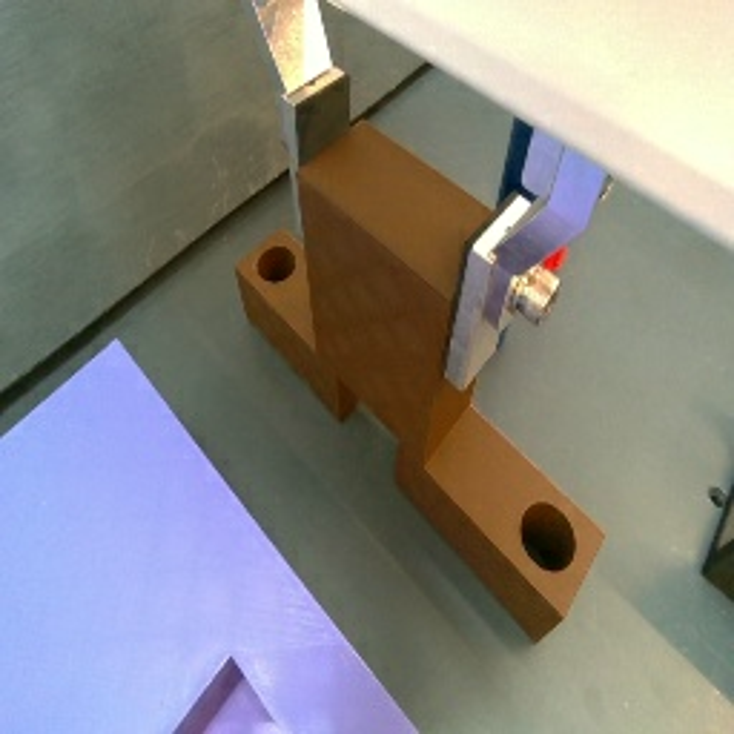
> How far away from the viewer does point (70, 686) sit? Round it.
Looks like 12 cm.
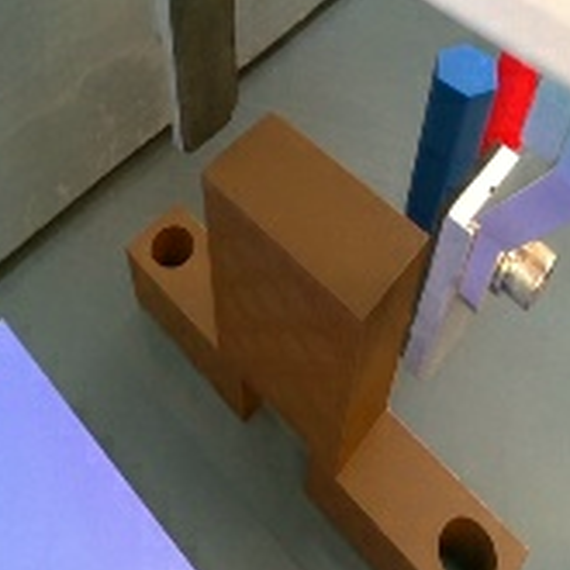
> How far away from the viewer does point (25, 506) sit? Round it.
Looks like 15 cm.
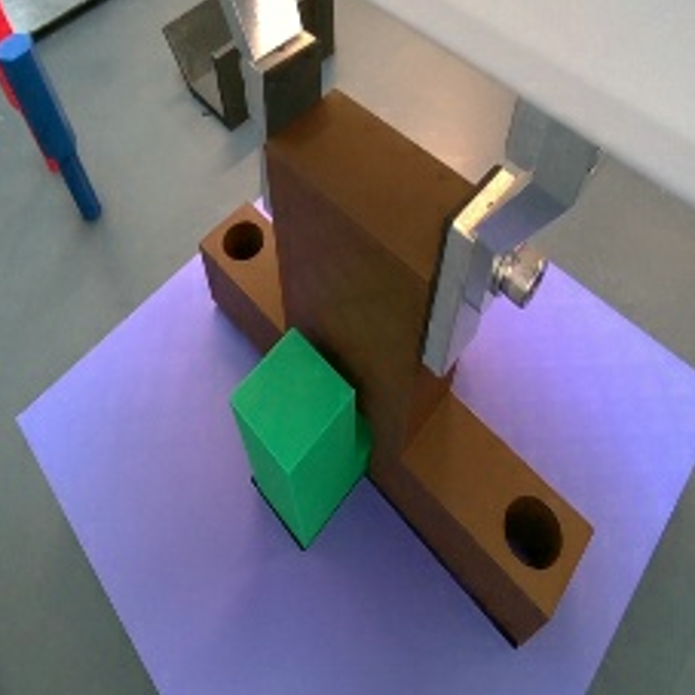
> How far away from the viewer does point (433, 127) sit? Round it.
Looks like 39 cm.
